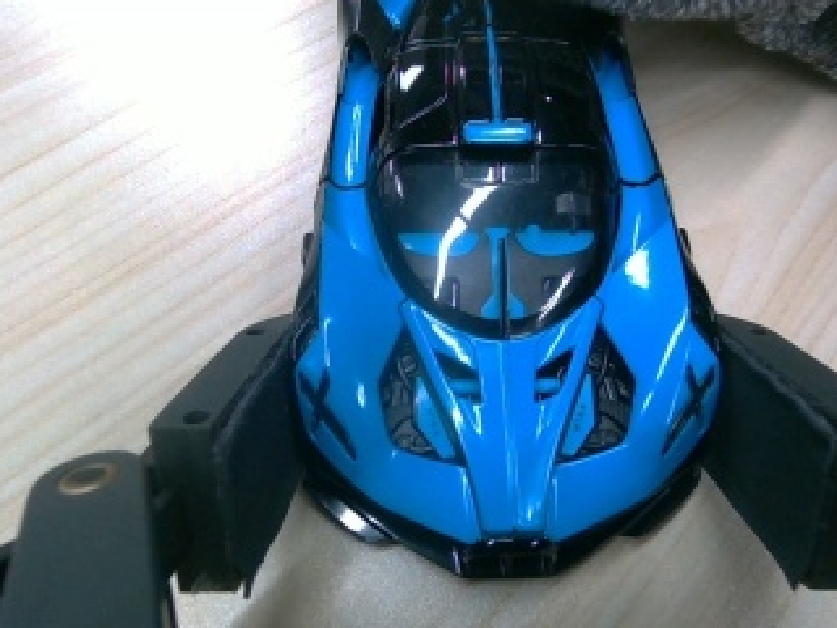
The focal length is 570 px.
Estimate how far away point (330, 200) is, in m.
0.090
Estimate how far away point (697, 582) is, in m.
0.092
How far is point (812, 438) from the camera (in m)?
0.065
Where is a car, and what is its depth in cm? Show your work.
Location: (503, 333)
Opposite edges: (302, 289), (702, 289)
Size in pixels = 702 - 302 = 400 px
Physical size ≈ 5.9 cm
Depth = focal length · physical size / size in pixels = 570 · 5.9 / 400 = 8.4 cm
